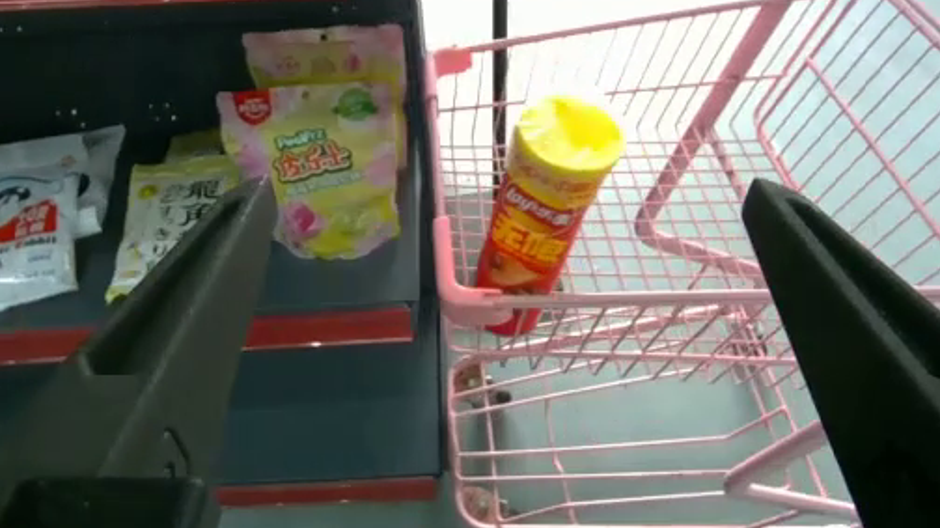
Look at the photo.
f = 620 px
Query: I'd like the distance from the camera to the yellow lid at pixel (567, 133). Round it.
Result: 39 cm
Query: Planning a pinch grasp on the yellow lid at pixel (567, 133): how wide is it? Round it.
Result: 7 cm
